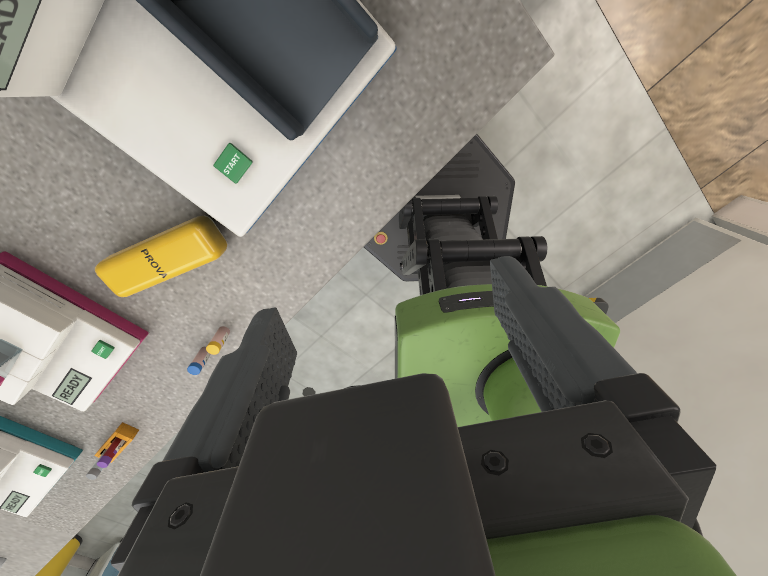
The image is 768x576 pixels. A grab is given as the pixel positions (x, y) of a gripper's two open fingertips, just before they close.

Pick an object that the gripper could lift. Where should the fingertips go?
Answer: [[212, 146], [253, 179]]

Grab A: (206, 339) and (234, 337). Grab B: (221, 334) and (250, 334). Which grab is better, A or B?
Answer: A

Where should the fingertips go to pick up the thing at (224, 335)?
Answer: [[208, 331], [231, 342]]

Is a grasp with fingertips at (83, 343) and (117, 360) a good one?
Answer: Yes

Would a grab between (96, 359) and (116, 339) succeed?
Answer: Yes

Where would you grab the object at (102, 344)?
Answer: [[79, 346], [127, 351]]

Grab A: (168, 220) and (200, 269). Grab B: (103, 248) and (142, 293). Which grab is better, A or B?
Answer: A

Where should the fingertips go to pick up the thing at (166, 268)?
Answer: [[147, 229], [184, 276]]

